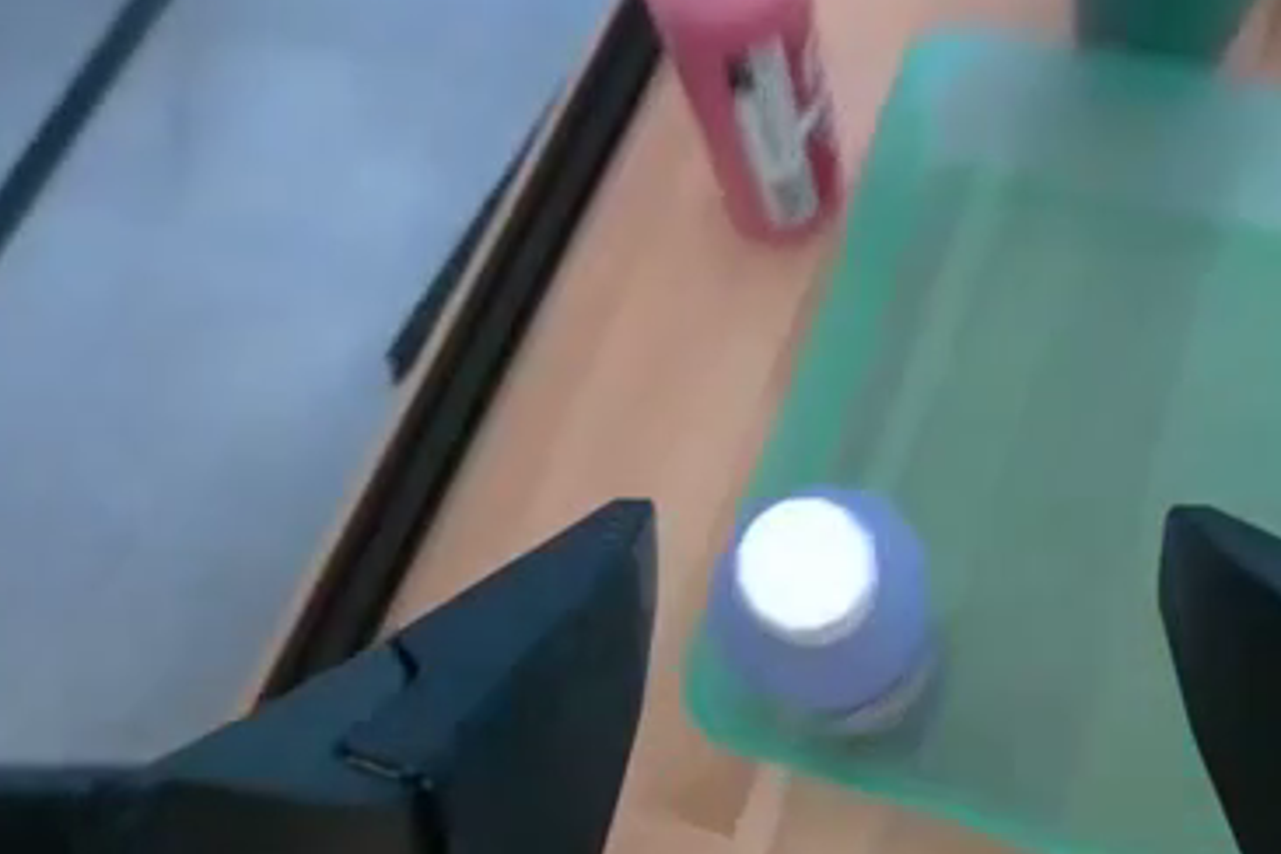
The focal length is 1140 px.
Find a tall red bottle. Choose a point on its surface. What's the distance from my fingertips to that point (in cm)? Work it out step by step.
Where the fingertips would meet: pixel (906, 552), depth ≈ 11.0 cm
Tall red bottle: pixel (750, 36), depth ≈ 33.6 cm
Ahead = object depth − fingertip depth = 33.6 − 11.0 = 22.6 cm
Right of the fingertips ≈ -2.5 cm
Down from the fingertips ≈ -11.3 cm
Total distance = √(ahead² + right² + down²) = √(22.6² + (-2.5)² + (-11.3)²) = 25.4 cm
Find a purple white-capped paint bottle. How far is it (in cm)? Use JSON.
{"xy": [824, 610], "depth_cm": 22.7}
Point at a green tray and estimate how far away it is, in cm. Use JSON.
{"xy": [1177, 379], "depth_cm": 40.8}
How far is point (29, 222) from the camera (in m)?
1.570
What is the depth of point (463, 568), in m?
0.412
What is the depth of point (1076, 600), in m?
0.382
